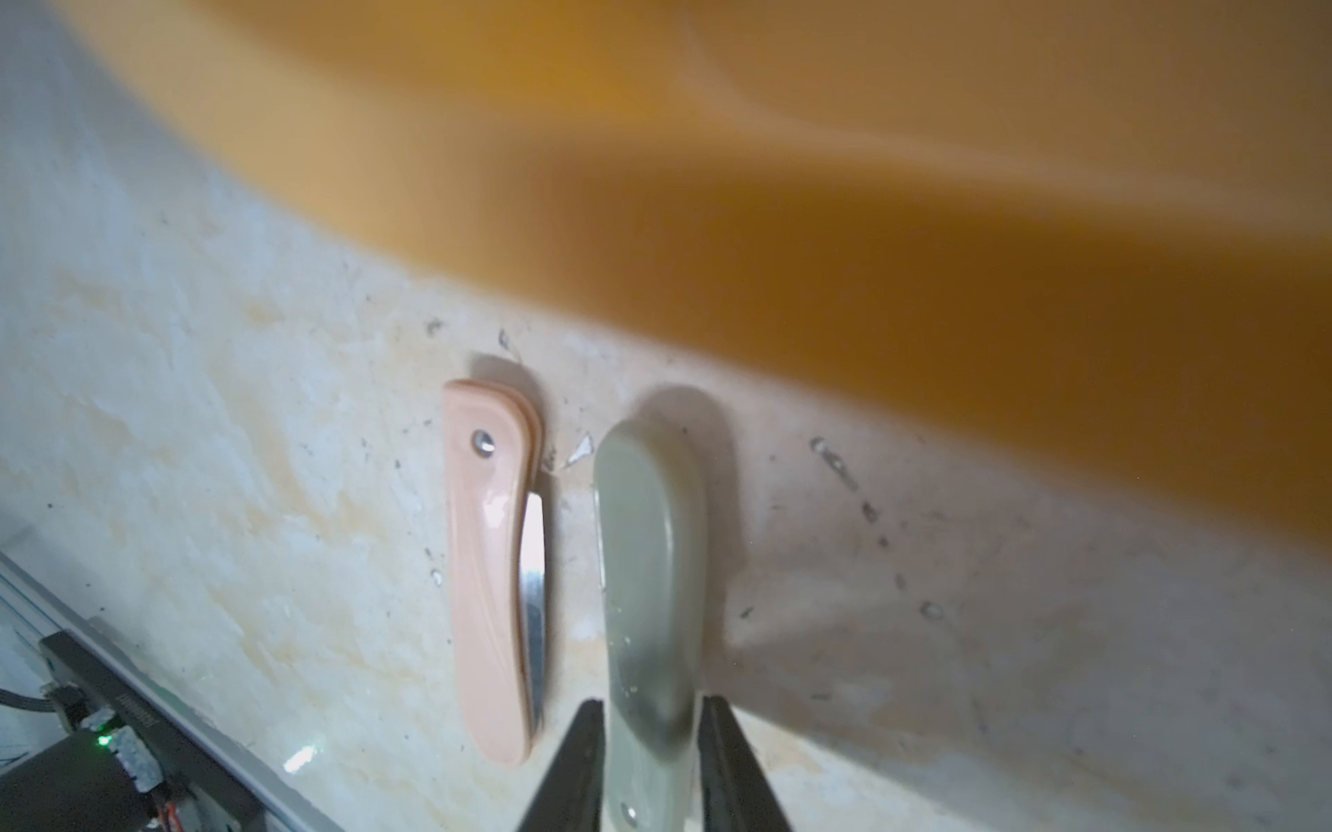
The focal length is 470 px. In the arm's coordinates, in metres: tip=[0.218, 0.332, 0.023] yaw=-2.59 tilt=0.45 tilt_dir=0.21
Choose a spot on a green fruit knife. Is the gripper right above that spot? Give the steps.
Green fruit knife: pixel (650, 563)
Where the gripper would land: (660, 699)
Offset right in the image ≈ -0.002 m
Offset up in the image ≈ 0.029 m
Image right, in the arm's axes = (cos(yaw), sin(yaw)) = (cos(-2.59), sin(-2.59)) = (-0.852, -0.524)
Image up, in the arm's axes = (-sin(yaw), cos(yaw)) = (0.524, -0.852)
Move = offset right · image right + offset up · image up = -0.002 · (-0.852, -0.524) + 0.029 · (0.524, -0.852) = (0.017, -0.024) m
Goal = tip + move = (0.218, 0.332) + (0.017, -0.024) = (0.235, 0.308) m
Distance to move = √(0.017² + (-0.024)²) = 0.029 m
Lined up (within 0.02 m)? 0.029 ≥ 0.02, so no
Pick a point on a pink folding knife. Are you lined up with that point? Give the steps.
Pink folding knife: pixel (490, 577)
Where the gripper would land: (660, 699)
Offset right in the image ≈ -0.040 m
Offset up in the image ≈ 0.017 m
Image right, in the arm's axes = (cos(yaw), sin(yaw)) = (cos(-2.59), sin(-2.59)) = (-0.852, -0.524)
Image up, in the arm's axes = (-sin(yaw), cos(yaw)) = (0.524, -0.852)
Move = offset right · image right + offset up · image up = -0.040 · (-0.852, -0.524) + 0.017 · (0.524, -0.852) = (0.043, 0.006) m
Goal = tip + move = (0.218, 0.332) + (0.043, 0.006) = (0.261, 0.338) m
Distance to move = √(0.043² + 0.006²) = 0.043 m
Lined up (within 0.02 m)? 0.043 ≥ 0.02, so no
